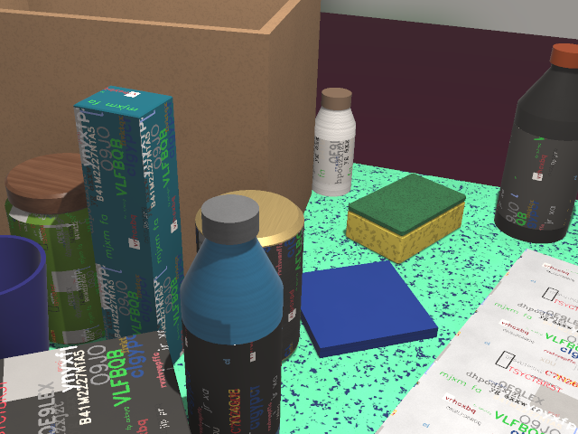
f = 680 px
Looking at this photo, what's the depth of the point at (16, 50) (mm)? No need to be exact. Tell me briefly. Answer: Roughly 488 millimeters.
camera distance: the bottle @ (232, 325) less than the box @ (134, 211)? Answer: Yes
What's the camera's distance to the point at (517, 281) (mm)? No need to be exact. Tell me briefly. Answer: Somewhere near 592 millimeters.
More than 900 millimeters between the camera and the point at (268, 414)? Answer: No
